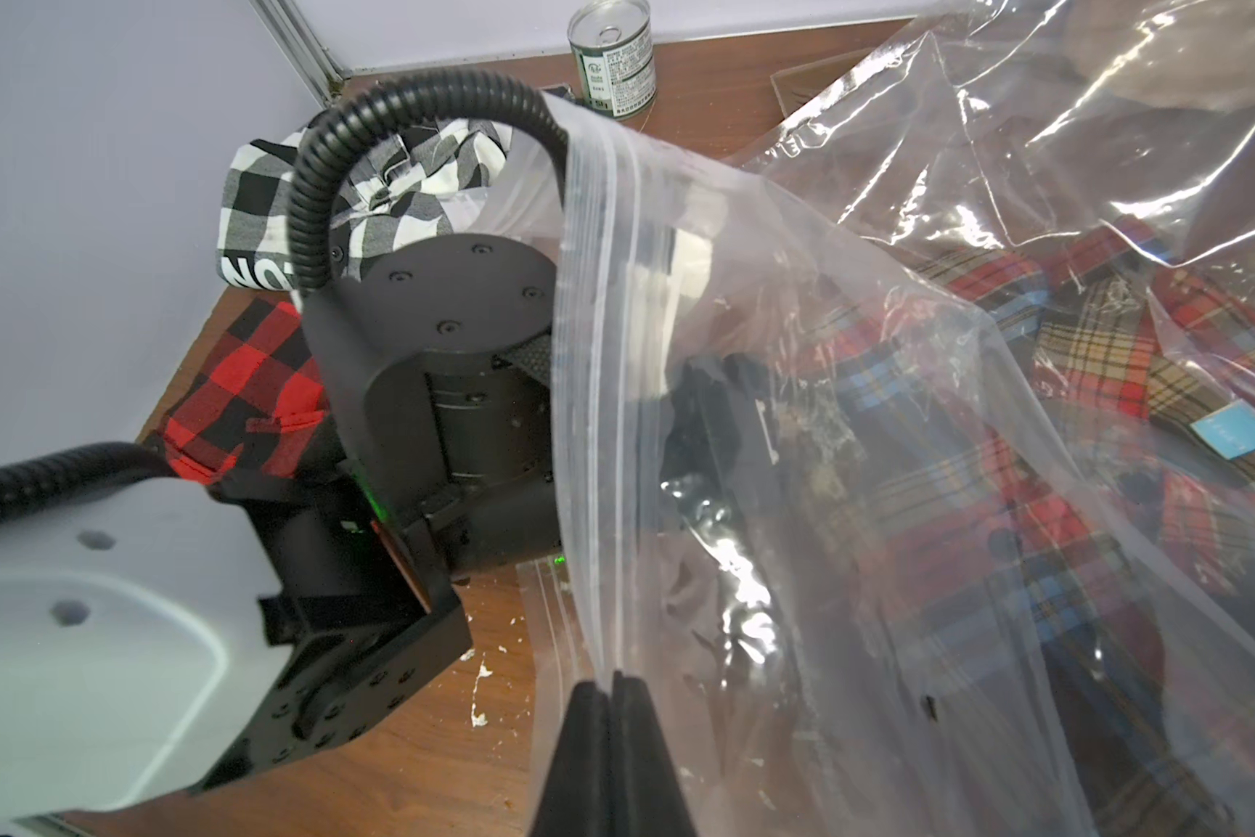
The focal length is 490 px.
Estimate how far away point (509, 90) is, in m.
0.105
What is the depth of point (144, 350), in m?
0.515
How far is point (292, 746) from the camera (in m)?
0.147
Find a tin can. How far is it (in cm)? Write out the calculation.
Pixel: (610, 28)
Edge pixels: (576, 60), (652, 52)
Apparent size = sqrt((652 - 576)**2 + (60 - 52)**2) = 76 px
Real size ~ 7.5 cm
Distance = focal length * real size / apparent size = 490 * 7.5 / 76 = 48.4 cm
